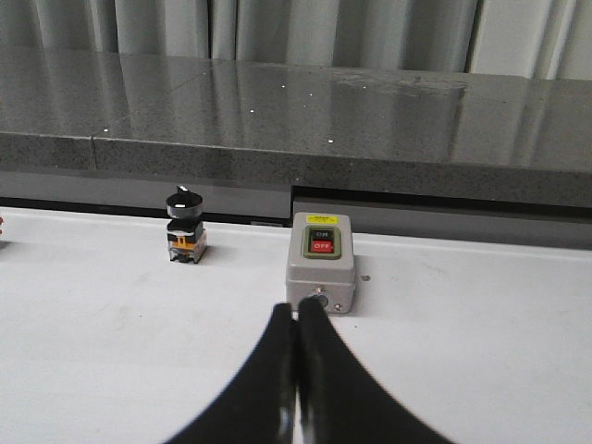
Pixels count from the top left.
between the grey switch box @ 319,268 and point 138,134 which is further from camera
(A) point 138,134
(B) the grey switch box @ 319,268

A

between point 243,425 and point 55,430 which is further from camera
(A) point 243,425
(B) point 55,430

B

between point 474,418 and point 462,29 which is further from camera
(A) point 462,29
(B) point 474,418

A

